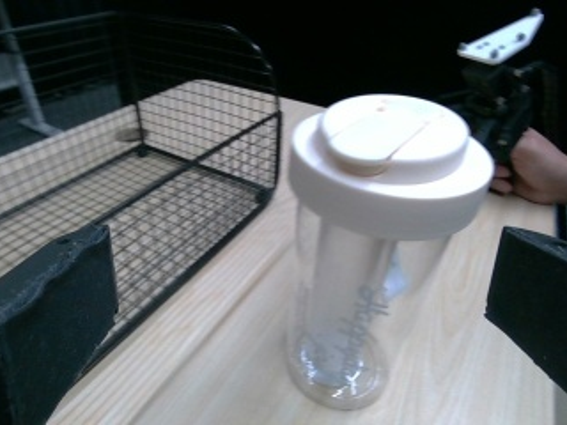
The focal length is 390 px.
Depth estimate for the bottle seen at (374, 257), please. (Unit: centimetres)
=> about 15.9 centimetres
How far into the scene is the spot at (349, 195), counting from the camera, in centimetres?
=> about 14.4 centimetres
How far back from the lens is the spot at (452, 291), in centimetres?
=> about 32.9 centimetres
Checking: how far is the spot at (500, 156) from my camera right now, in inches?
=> about 14.0 inches
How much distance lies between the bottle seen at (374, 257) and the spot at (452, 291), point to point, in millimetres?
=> about 205 millimetres
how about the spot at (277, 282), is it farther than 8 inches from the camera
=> yes
